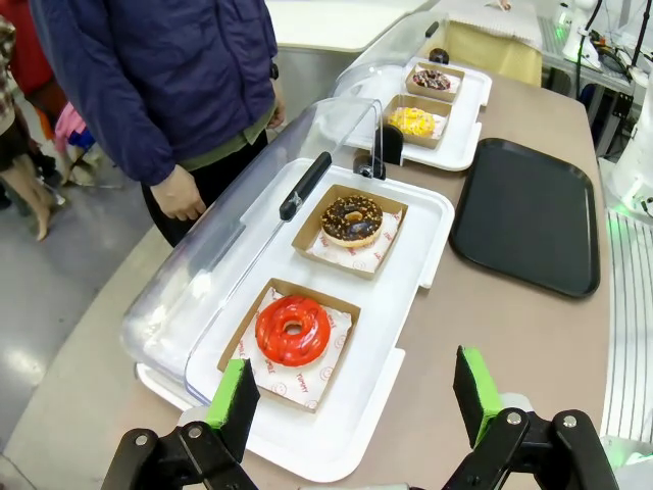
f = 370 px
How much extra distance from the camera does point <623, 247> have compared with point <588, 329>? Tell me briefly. Something like 22.9 centimeters.
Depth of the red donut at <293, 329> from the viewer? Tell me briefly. Depth: 45.4 centimeters.
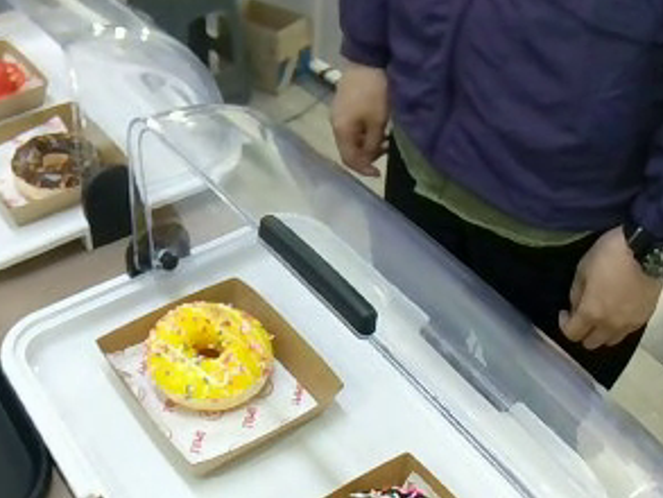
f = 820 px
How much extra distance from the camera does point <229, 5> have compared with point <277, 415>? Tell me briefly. Something like 206.5 centimeters.
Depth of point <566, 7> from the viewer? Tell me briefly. Depth: 61.8 centimeters.
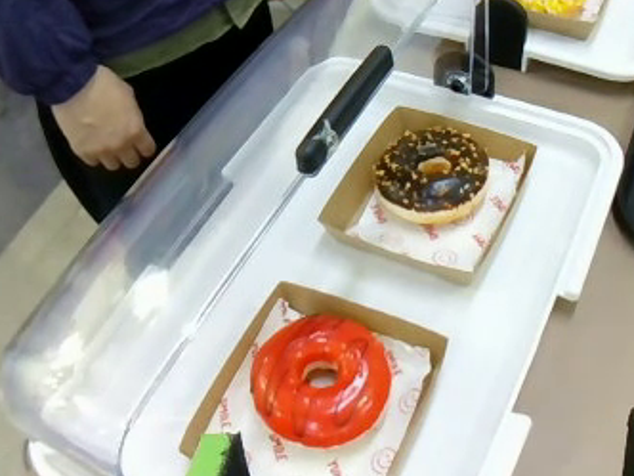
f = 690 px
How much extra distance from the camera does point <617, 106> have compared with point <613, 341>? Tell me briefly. Something like 14.3 centimeters.
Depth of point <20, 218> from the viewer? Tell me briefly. Depth: 194.3 centimeters.
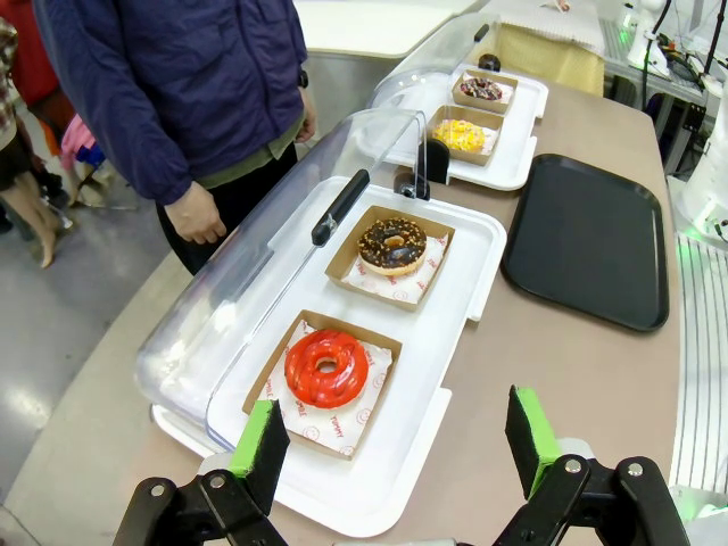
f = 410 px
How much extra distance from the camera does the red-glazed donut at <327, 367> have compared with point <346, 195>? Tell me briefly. Something like 9.2 centimeters.
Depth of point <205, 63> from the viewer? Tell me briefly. Depth: 55.7 centimeters.
